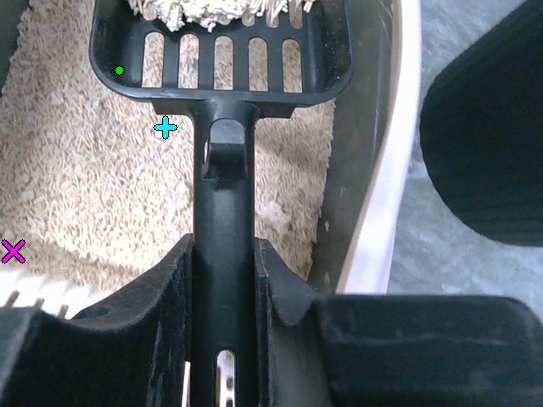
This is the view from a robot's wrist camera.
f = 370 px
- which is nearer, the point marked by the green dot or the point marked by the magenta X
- The point marked by the green dot
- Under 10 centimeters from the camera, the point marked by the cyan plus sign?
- Nope
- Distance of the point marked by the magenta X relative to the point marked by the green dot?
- 14.8 centimeters
